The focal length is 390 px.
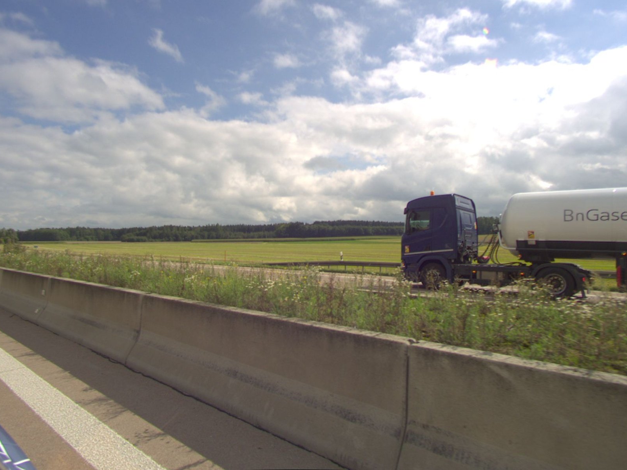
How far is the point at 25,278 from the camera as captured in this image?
784 centimetres

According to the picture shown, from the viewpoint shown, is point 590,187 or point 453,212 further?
point 453,212

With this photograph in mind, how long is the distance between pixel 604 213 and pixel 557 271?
6.54 ft

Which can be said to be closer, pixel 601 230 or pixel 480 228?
pixel 601 230

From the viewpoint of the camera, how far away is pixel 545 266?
1269cm

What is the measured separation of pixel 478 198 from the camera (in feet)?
44.2

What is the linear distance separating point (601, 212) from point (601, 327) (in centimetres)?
1139

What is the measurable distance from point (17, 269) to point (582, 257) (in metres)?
15.5

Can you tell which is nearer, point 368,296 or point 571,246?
point 368,296

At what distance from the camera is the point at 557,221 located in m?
12.7

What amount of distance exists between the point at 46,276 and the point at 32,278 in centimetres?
63

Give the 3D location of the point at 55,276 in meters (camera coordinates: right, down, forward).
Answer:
(-4.83, 0.75, 7.16)

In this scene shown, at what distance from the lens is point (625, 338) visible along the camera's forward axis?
2.08m

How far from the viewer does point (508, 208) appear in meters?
12.9

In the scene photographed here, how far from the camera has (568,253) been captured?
12479 mm

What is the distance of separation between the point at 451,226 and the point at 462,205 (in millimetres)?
821

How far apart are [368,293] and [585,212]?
22.0 feet

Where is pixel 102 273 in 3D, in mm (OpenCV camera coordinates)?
(-4065, 722, 7413)

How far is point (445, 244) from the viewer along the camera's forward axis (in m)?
14.1

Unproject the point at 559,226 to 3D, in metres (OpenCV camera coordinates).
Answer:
(7.71, -0.24, 12.55)

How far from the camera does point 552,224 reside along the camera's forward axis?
12.7 m
